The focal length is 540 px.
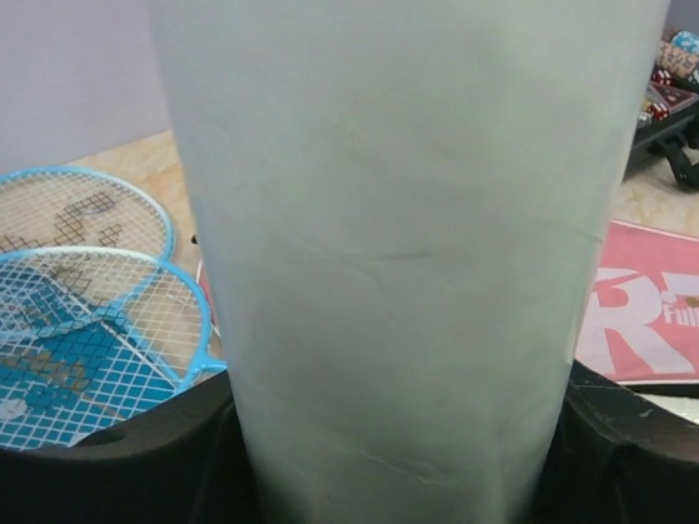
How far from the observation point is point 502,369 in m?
0.066

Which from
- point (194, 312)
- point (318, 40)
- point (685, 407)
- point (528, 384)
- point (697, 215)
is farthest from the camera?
point (697, 215)

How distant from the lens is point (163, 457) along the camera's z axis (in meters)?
0.067

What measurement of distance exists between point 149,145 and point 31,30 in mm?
153

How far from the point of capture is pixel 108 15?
0.562m

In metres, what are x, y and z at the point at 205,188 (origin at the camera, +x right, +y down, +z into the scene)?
(-0.016, -0.008, 0.063)

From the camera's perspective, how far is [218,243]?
0.066m

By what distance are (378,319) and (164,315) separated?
0.438m

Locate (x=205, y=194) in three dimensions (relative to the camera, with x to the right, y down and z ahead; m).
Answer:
(-0.016, -0.008, 0.063)

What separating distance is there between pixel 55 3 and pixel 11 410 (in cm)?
37.3

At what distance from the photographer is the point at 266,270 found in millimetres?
63

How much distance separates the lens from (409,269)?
0.188 feet

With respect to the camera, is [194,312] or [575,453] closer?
[575,453]

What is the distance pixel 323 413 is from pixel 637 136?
21.93 inches

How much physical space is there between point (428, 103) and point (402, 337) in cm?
2.7

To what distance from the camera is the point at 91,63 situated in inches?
22.82

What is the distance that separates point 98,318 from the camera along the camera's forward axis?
451mm

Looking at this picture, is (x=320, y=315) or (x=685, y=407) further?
(x=685, y=407)

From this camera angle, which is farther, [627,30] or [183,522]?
[183,522]

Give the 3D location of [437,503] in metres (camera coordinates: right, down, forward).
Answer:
(0.013, 0.036, 0.078)

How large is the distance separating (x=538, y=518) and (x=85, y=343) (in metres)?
0.413

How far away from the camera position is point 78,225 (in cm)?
55.0

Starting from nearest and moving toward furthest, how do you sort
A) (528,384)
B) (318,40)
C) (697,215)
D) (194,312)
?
(318,40) → (528,384) → (194,312) → (697,215)
